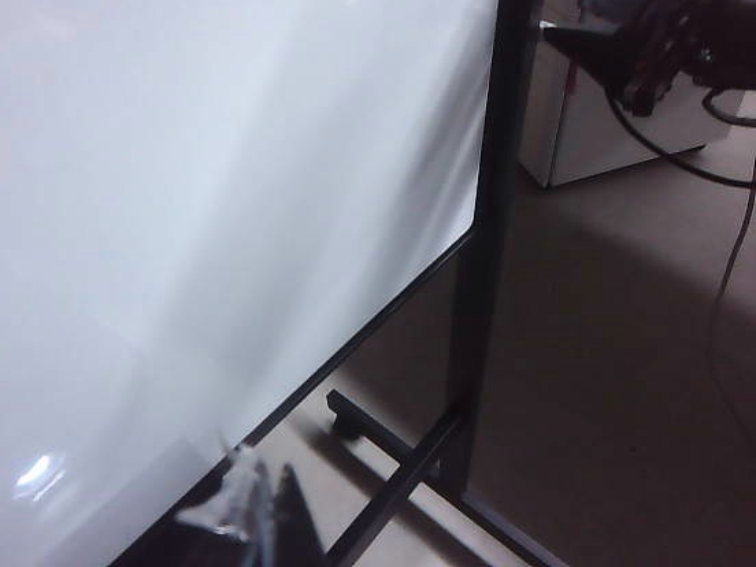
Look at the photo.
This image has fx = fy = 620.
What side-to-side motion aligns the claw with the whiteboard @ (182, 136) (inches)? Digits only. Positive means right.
-2.4
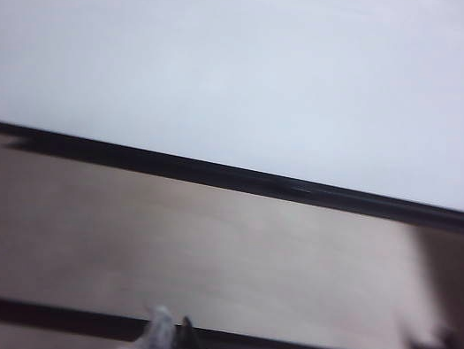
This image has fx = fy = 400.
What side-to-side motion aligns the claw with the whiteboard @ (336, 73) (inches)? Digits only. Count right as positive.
5.0
